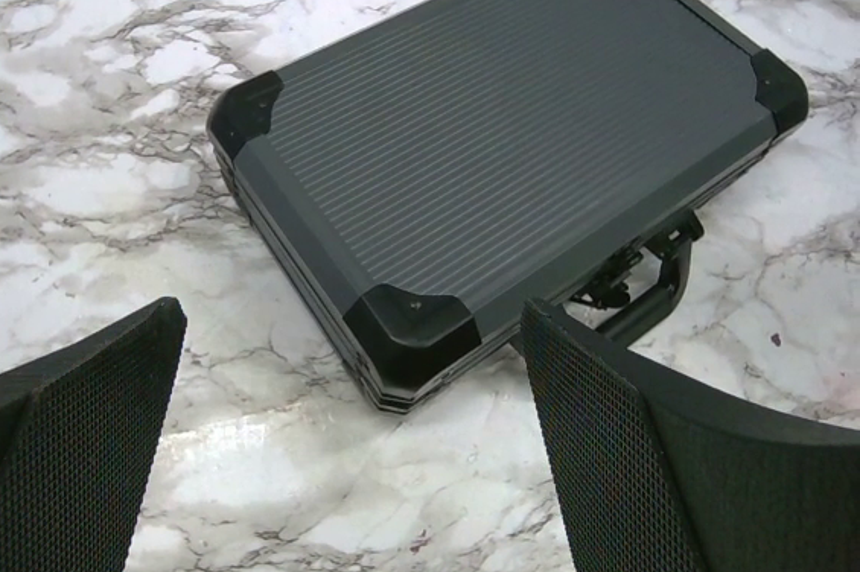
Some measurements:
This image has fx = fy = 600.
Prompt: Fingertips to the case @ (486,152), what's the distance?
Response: about 21.4 centimeters

